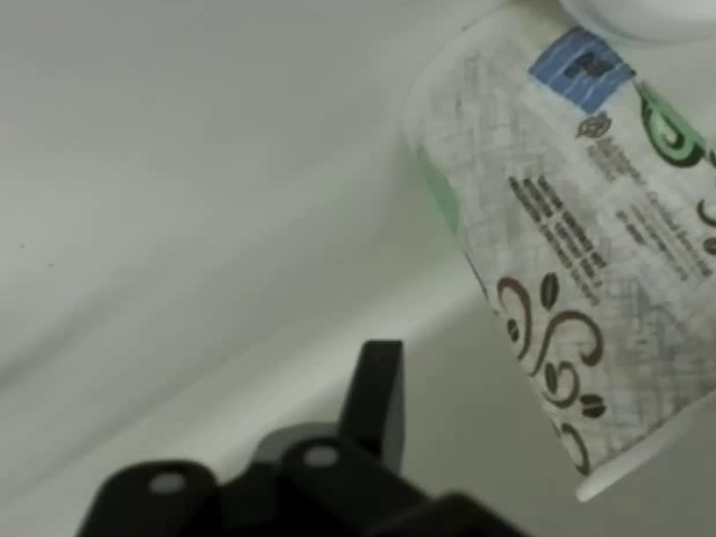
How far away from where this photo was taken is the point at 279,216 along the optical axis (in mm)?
252

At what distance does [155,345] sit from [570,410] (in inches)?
5.74

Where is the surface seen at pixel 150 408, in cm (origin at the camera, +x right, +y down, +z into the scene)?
(-7.6, 5.2, 33.0)

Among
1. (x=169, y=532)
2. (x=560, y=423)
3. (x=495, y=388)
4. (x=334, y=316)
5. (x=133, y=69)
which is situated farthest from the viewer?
(x=495, y=388)

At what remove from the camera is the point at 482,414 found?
1.268 ft

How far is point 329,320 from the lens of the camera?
345 millimetres

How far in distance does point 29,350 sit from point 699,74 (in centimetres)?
27.2

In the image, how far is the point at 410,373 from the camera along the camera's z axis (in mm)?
398

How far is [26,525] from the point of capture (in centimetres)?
36.6

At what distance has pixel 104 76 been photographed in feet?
0.561

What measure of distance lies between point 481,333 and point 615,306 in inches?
8.22

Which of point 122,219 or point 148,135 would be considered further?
point 122,219

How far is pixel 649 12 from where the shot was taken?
0.701 feet

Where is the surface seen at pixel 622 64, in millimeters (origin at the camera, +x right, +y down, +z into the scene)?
(69, -53, 216)

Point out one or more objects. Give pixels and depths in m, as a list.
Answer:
- patterned cup (615, 248): 0.186 m

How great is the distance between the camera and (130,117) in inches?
7.28

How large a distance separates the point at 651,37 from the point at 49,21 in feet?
0.493

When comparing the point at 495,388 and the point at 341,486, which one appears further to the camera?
the point at 495,388
